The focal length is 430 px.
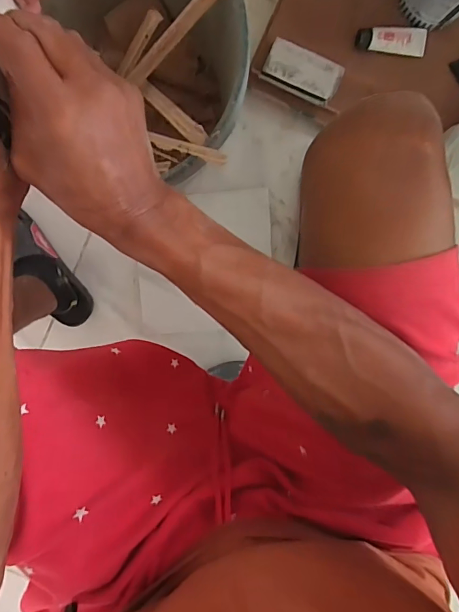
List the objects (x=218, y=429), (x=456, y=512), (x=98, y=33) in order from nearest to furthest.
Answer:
(x=456, y=512) < (x=218, y=429) < (x=98, y=33)

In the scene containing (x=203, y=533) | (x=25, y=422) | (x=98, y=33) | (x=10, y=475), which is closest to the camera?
(x=10, y=475)

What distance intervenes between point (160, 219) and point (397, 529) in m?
0.308

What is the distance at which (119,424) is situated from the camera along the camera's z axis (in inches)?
16.35

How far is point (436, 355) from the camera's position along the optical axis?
33.1cm

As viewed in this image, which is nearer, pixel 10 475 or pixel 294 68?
pixel 10 475

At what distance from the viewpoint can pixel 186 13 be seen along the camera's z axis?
459 millimetres

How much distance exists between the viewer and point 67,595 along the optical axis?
0.352 meters

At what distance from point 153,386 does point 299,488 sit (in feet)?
0.592

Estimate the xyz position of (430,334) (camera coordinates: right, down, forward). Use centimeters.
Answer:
(13.9, 2.0, 31.7)

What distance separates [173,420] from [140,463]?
0.063 m

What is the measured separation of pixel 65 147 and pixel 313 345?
18.2 cm

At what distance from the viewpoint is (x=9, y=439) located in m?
0.281

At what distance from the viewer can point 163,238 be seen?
26.2 centimetres

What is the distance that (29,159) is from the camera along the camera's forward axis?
0.233m

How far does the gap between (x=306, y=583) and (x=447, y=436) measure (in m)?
0.124

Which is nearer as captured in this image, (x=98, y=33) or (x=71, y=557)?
(x=71, y=557)

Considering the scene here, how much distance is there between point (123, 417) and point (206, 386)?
0.122 m

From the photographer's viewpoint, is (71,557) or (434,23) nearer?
(71,557)

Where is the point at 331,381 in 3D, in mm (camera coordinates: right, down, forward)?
(60, 46, 271)

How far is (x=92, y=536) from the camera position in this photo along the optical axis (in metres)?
0.354

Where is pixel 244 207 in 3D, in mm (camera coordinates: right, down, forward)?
(23, -182, 797)

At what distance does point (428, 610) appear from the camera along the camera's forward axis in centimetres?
24.1
